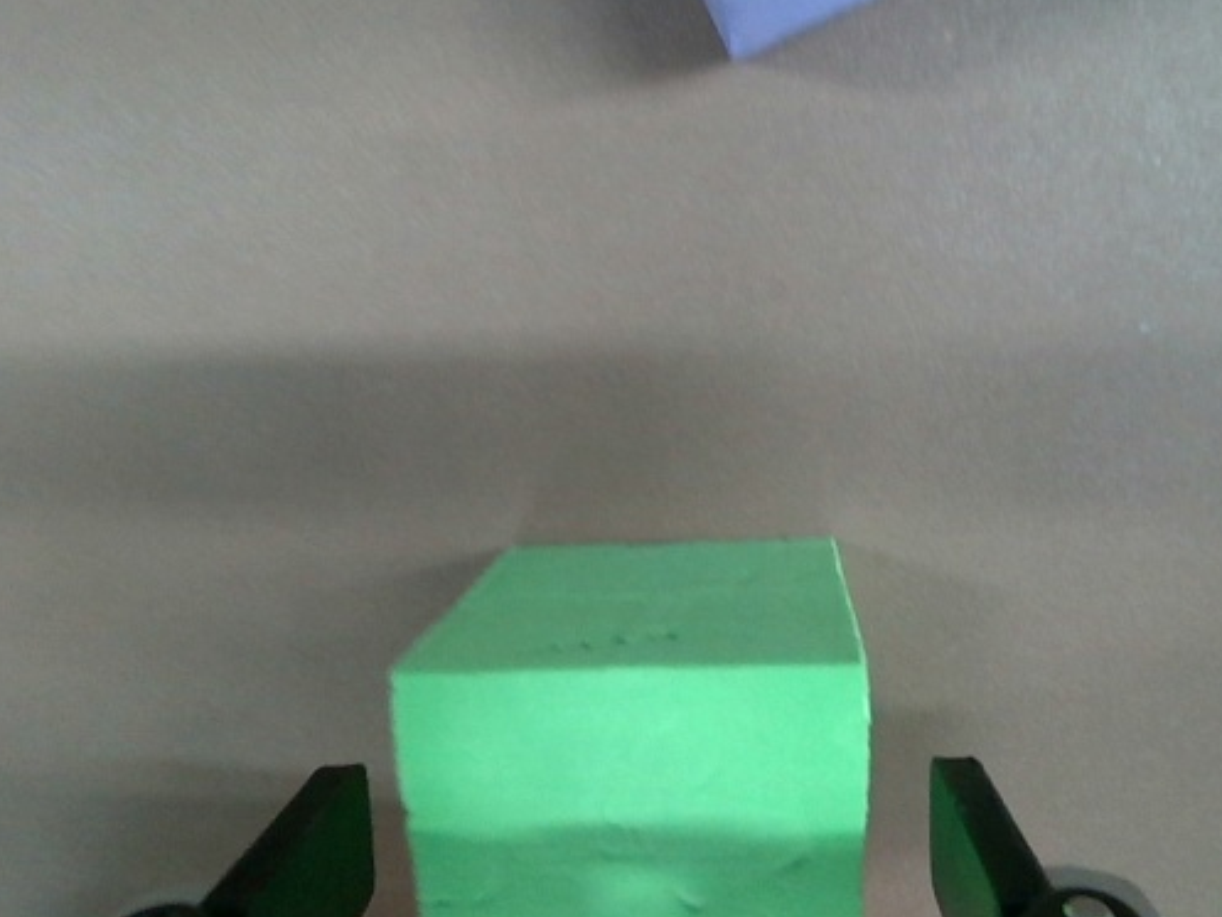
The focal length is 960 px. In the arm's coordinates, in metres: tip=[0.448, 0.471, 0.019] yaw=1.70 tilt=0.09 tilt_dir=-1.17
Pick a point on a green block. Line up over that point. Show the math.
Green block: pixel (630, 797)
Spot straight below the gripper: (651, 777)
Gap right in the image ≈ 0.004 m
Gap up in the image ≈ 0.020 m (measured parallel to the ground, though from here the point appears below the landing spot)
Image right, in the arm's axes = (cos(yaw), sin(yaw)) = (cos(1.70), sin(1.70)) = (-0.129, 0.992)
Image up, in the arm's axes = (-sin(yaw), cos(yaw)) = (-0.992, -0.129)
Move = gap right × image right + gap up × image up = 0.004 × (-0.129, 0.992) + 0.020 × (-0.992, -0.129) = (-0.020, 0.001) m
Goal = tip + move = (0.448, 0.471) + (-0.020, 0.001) = (0.428, 0.472) m
Length of the move = √((-0.020)² + 0.001²) = 0.02002 m
Lined up to begin with (within 0.02 m)? 0.02002 ≥ 0.02, so no
